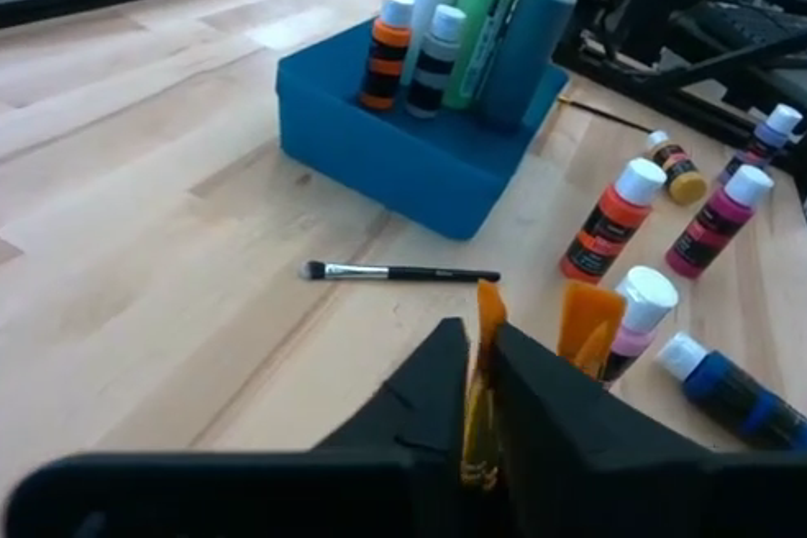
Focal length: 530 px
Is the pink bottle @ (729, 209) small enough across to fit a 3 in opening? True or false?
=> True
Pick the farther one: the white cap @ (681, 353) or the pink bottle @ (729, 209).
=> The pink bottle
How long does the pink bottle @ (729, 209) measure from end to end?
=> 4.0 in
